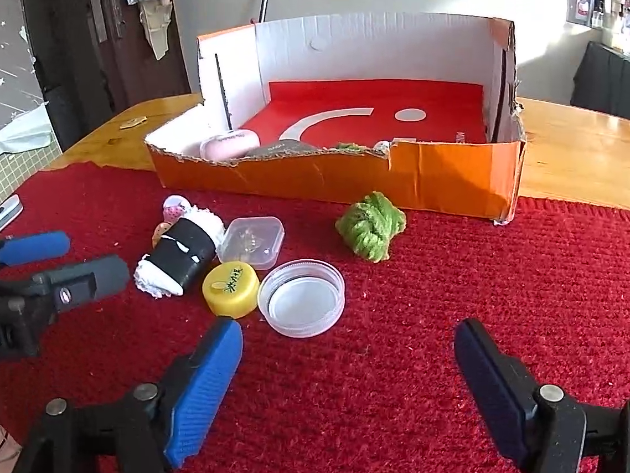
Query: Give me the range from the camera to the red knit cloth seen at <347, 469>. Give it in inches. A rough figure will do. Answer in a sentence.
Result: The red knit cloth seen at <347, 469> appears at a camera distance of 4 inches.
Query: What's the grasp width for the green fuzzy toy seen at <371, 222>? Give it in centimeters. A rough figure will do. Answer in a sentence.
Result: To fit around the green fuzzy toy seen at <371, 222>, the fingers should spread 3 centimeters.
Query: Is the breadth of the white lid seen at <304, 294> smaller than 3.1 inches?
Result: Yes.
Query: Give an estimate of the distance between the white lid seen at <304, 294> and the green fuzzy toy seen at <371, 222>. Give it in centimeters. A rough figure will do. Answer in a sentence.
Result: Taking depth into account, the white lid seen at <304, 294> and the green fuzzy toy seen at <371, 222> are 5 centimeters apart.
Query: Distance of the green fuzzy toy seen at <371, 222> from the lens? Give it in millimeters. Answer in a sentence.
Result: The estimated depth of the green fuzzy toy seen at <371, 222> from the camera is 174 millimeters.
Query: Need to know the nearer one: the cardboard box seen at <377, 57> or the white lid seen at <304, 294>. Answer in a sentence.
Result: Checking the cardboard box seen at <377, 57> against the white lid seen at <304, 294>, the one with less depth is the white lid.
